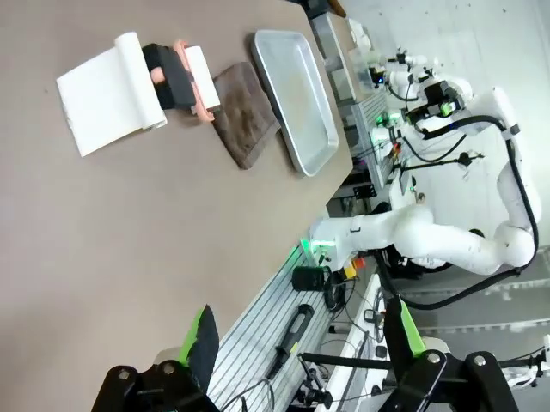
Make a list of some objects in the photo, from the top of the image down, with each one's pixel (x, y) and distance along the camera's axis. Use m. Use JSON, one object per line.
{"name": "metal baking tray", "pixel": [285, 61], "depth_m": 0.722}
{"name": "white paper towel roll", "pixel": [111, 96], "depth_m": 0.284}
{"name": "brown cloth", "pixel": [245, 120], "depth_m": 0.551}
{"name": "black handled tool", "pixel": [298, 324], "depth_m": 0.895}

